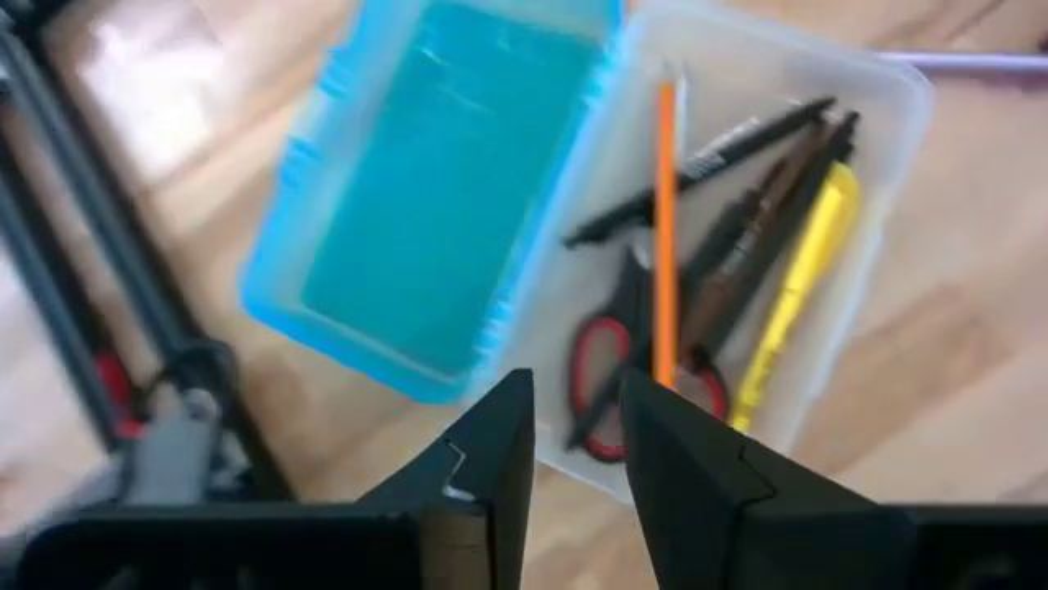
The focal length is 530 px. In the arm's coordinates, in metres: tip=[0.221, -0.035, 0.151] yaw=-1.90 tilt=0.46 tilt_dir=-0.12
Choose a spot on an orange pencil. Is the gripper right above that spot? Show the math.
Orange pencil: at (665, 213)
Going straight down, the gripper lands at: (582, 370)
Gap right in the image ≈ 0.041 m
Gap up in the image ≈ 0.077 m
Image right, in the arm's axes = (cos(yaw), sin(yaw)) = (cos(-1.90), sin(-1.90)) = (-0.323, -0.946)
Image up, in the arm's axes = (-sin(yaw), cos(yaw)) = (0.946, -0.323)
Move = gap right × image right + gap up × image up = 0.041 × (-0.323, -0.946) + 0.077 × (0.946, -0.323) = (0.060, -0.064) m
New position = tip + move = (0.221, -0.035) + (0.060, -0.064) = (0.281, -0.099) m
Length of the move = √(0.060² + (-0.064)²) = 0.088 m
Lined up (within 0.02 m)? 0.088 ≥ 0.02, so no
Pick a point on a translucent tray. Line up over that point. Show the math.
Translucent tray: at (745, 86)
Going straight down, the gripper lands at: (582, 370)
Gap right in the image ≈ 0.083 m
Gap up in the image ≈ 0.143 m
Image right, in the arm's axes = (cos(yaw), sin(yaw)) = (cos(-1.90), sin(-1.90)) = (-0.323, -0.946)
Image up, in the arm's axes = (-sin(yaw), cos(yaw)) = (0.946, -0.323)
Move = gap right × image right + gap up × image up = 0.083 × (-0.323, -0.946) + 0.143 × (0.946, -0.323) = (0.108, -0.125) m
New position = tip + move = (0.221, -0.035) + (0.108, -0.125) = (0.329, -0.160) m
Length of the move = √(0.108² + (-0.125)²) = 0.165 m
Lined up before moving (within 0.02 m)? 0.165 ≥ 0.02, so no
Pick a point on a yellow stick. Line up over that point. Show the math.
Yellow stick: at (799, 281)
Going straight down, the gripper lands at: (582, 370)
Gap right in the image ≈ 0.103 m
Gap up in the image ≈ 0.043 m
Image right, in the arm's axes = (cos(yaw), sin(yaw)) = (cos(-1.90), sin(-1.90)) = (-0.323, -0.946)
Image up, in the arm's axes = (-sin(yaw), cos(yaw)) = (0.946, -0.323)
Move = gap right × image right + gap up × image up = 0.103 × (-0.323, -0.946) + 0.043 × (0.946, -0.323) = (0.007, -0.111) m
New position = tip + move = (0.221, -0.035) + (0.007, -0.111) = (0.228, -0.146) m
Length of the move = √(0.007² + (-0.111)²) = 0.111 m
Lined up before moving (within 0.02 m)? 0.111 ≥ 0.02, so no
